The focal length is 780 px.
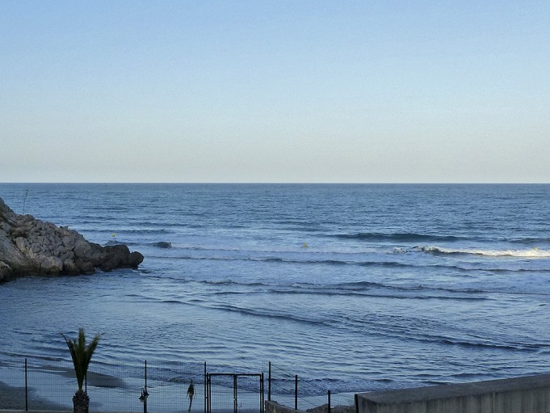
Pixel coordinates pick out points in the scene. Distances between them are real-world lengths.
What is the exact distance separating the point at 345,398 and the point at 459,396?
10058 mm

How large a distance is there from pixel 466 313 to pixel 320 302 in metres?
9.17

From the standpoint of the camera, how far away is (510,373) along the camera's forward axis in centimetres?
3223

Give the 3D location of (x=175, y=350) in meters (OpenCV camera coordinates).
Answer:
(-4.58, 6.63, 35.84)

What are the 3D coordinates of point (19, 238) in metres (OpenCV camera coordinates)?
(-22.03, 2.72, 66.88)

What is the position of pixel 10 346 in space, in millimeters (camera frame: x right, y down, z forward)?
(-12708, 6705, 37014)

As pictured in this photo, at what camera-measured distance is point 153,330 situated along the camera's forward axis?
134 feet

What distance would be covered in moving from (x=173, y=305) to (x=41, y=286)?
45.7ft

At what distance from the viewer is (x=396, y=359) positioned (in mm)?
34642

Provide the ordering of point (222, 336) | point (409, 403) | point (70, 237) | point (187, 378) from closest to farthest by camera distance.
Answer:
1. point (409, 403)
2. point (187, 378)
3. point (222, 336)
4. point (70, 237)

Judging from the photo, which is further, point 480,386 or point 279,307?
point 279,307

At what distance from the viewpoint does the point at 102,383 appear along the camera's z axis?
95.9ft

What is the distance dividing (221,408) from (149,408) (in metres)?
2.34

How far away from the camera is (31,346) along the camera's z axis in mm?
36989

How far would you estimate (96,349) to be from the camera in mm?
36297

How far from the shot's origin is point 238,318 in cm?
4467

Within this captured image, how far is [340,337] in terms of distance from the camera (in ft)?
129

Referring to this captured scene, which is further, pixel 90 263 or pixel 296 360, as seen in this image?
pixel 90 263

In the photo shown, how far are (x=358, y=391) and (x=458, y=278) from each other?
3585 centimetres

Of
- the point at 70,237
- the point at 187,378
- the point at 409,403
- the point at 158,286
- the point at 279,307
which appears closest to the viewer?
the point at 409,403

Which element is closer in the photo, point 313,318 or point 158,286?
point 313,318

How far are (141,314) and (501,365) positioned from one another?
21418 millimetres

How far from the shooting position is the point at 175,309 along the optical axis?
47.8 metres
